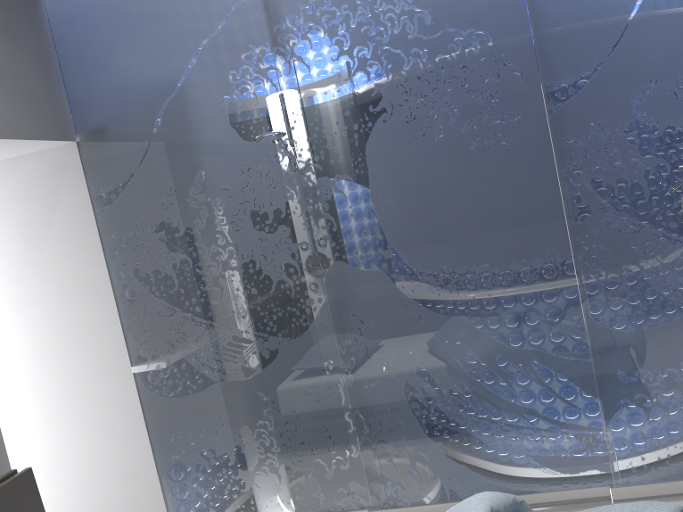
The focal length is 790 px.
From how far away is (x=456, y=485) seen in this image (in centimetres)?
347

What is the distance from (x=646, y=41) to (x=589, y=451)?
5.50 ft

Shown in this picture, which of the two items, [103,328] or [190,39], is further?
[103,328]

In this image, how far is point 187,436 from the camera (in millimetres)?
3774

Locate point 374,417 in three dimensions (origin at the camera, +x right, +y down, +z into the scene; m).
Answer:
(0.15, 0.72, 3.52)

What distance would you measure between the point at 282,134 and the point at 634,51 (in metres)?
1.47

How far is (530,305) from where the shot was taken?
329 cm

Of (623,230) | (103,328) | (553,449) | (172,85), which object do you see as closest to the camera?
(623,230)

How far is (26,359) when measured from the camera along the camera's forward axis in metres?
3.95

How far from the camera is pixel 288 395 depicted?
3.62 meters

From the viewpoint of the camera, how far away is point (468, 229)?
10.9 feet

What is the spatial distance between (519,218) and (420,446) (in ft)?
3.59

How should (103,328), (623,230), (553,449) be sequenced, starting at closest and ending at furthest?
(623,230), (553,449), (103,328)

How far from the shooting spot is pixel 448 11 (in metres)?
3.22

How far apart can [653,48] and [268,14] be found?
1.56m

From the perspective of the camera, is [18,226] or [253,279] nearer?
[253,279]

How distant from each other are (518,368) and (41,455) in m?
2.43

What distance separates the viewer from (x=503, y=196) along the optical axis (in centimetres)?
326

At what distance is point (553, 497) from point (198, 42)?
98.8 inches

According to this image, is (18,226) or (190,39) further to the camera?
(18,226)

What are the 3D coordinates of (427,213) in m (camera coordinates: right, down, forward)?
(0.36, -0.18, 3.34)

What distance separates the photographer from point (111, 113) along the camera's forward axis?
3649 mm

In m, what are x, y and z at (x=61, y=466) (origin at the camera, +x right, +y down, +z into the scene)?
(-1.42, 1.06, 3.99)
